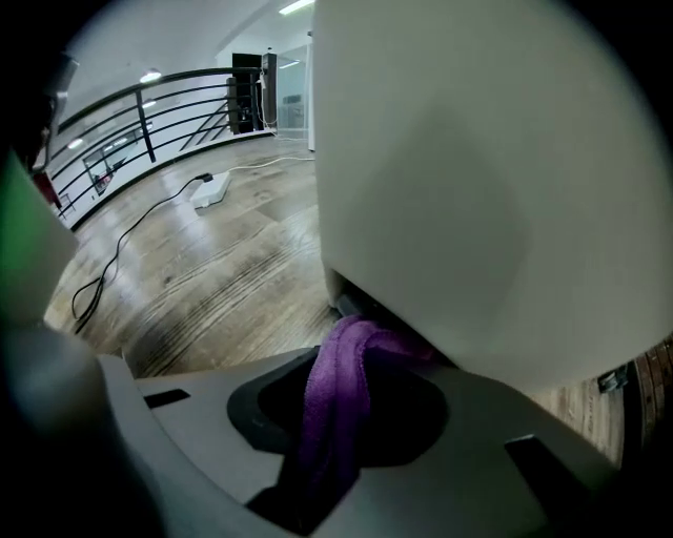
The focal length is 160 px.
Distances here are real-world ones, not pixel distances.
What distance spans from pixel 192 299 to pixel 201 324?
0.150ft

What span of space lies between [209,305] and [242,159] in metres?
0.976

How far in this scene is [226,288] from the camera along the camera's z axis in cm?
19.3

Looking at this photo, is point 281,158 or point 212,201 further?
point 281,158

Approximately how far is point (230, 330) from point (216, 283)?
8.3cm

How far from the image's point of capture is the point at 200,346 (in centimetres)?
13.8

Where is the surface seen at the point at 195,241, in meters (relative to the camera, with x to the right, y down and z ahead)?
(-0.290, -0.060, 0.251)

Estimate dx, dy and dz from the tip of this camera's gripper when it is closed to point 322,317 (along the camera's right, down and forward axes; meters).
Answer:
(-0.014, 0.002, 0.075)

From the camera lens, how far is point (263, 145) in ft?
3.583

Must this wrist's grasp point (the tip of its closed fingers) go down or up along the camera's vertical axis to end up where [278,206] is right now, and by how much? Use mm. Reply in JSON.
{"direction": "up", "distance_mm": 205}

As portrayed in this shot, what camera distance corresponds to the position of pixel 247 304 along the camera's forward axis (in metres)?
0.182

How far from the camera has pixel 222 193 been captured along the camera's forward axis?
370 mm

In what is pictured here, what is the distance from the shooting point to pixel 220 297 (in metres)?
0.183

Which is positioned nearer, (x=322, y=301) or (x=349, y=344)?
(x=349, y=344)

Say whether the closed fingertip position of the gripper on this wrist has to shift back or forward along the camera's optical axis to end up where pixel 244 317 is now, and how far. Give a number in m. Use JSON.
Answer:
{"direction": "forward", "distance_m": 0.064}

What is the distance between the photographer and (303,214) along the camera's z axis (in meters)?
0.326

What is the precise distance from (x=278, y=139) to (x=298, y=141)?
1.421 feet

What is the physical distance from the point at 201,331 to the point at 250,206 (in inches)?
11.98

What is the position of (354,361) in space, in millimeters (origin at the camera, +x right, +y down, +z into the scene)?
(9, 55, 88)

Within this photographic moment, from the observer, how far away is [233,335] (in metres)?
0.154

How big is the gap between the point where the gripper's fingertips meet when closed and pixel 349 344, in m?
0.018

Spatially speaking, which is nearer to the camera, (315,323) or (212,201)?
(315,323)

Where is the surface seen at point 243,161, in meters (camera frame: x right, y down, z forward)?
(-0.525, -0.597, 0.687)

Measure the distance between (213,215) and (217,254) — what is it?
0.160 metres

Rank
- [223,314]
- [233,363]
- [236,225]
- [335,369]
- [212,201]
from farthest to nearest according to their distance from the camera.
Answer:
[212,201] > [236,225] > [223,314] > [233,363] > [335,369]

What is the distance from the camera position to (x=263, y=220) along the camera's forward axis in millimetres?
305

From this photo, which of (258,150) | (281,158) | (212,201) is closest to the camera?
(212,201)
